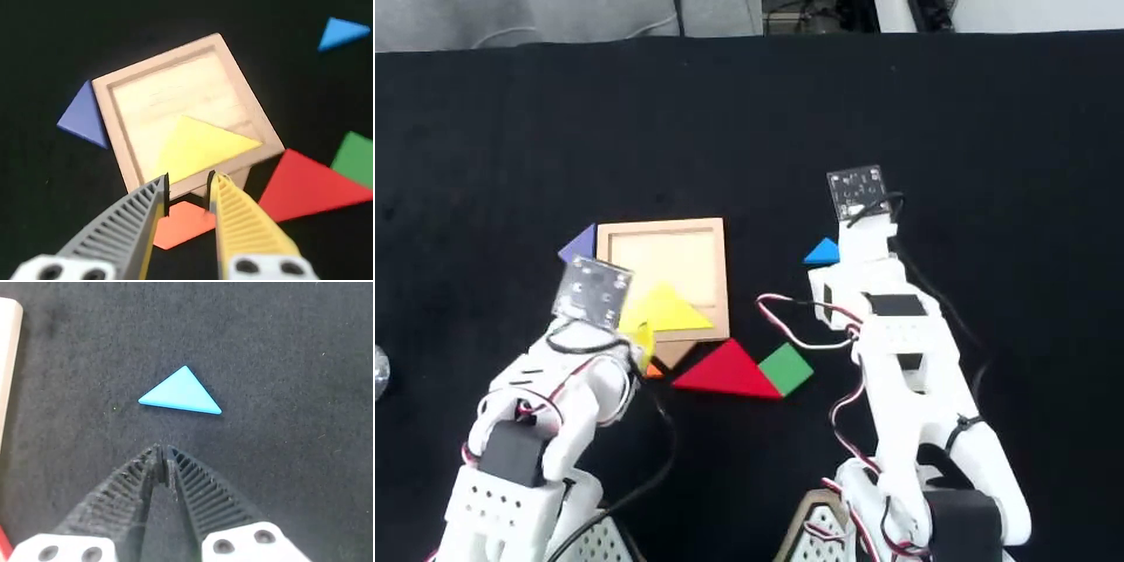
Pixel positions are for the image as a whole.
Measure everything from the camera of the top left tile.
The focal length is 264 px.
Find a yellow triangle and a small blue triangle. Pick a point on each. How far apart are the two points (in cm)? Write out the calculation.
Yellow triangle: pixel (198, 146), depth ≈ 21.1 cm
Small blue triangle: pixel (343, 30), depth ≈ 22.9 cm
Offset in the image plane ≈ 16.1 cm
Depth offset = 22.9 - 21.1 = 1.8 cm
Total distance = √(offset in the image plane² + depth offset²) = √(16.1² + 1.8²) = 16.2 cm
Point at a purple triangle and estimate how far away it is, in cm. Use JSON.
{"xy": [83, 115], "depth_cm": 22.0}
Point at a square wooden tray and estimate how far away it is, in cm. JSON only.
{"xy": [163, 65], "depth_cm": 23.7}
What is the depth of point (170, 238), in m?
0.187
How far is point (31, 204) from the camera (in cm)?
20.5
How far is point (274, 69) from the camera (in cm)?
23.1
